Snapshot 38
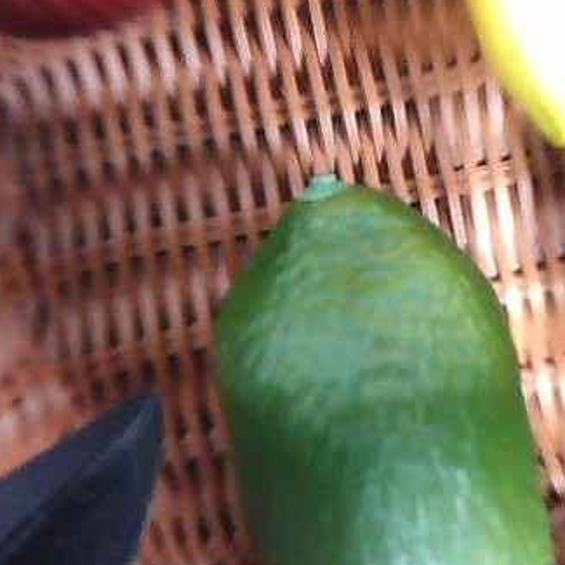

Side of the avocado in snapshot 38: right.
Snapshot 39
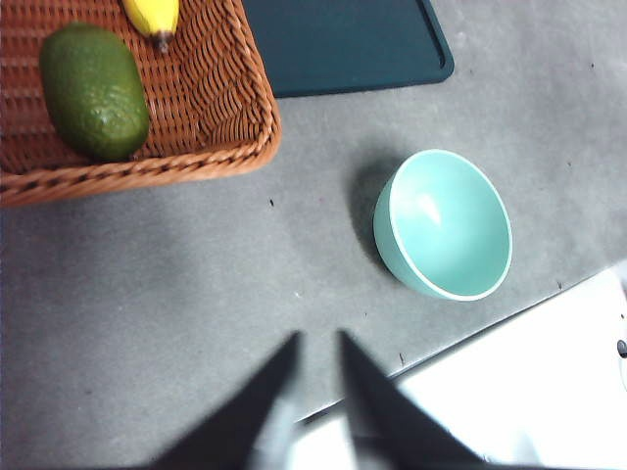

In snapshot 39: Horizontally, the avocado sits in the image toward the left.
